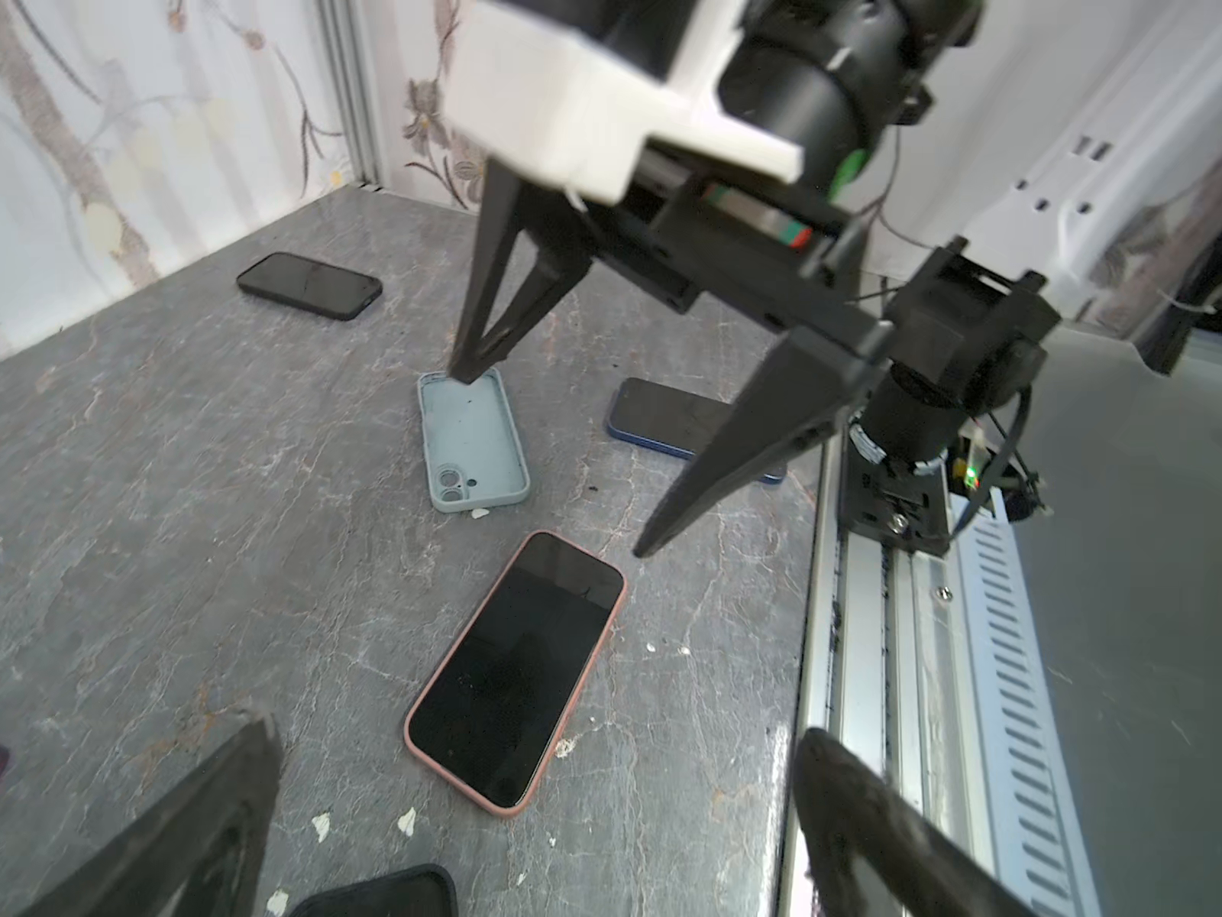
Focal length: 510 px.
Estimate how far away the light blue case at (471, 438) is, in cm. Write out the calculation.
Real size ≈ 7.7 cm
Endpoints: (424, 445), (516, 432)
Size in the image = √((516 - 424)² + (445 - 432)²) = 93 px
Depth = focal length × real size / size in the image = 510 × 7.7 / 93 = 42.2 cm
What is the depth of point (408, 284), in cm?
59.0
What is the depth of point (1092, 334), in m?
0.57
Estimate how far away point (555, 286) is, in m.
0.22
